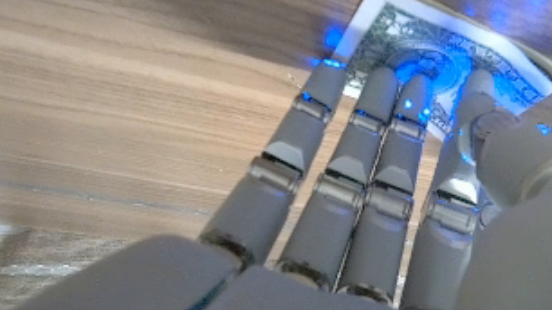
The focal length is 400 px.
The point at (101, 278) is how far from the camera? Answer: 72 millimeters
How far away does the bill at pixel (448, 44) sit from the point where this was shot? Answer: 122 millimeters
Can you tell how far the point at (399, 190) is from the camera? Answer: 108 millimeters
How far would I have to move to get from the point at (426, 42) to the bill at pixel (448, 44) in a straight line? Answer: 7 millimeters
What depth does the camera see the point at (327, 222) at? Answer: 102 millimeters
how far is the point at (101, 278) from the point at (399, 190) in real life Answer: 70 millimeters
Could you check if the point at (323, 217) is closer to the camera than 200 millimeters? Reply YES or NO. Answer: YES
What's the distance to the point at (56, 85) from the camera position? Answer: 219 millimeters
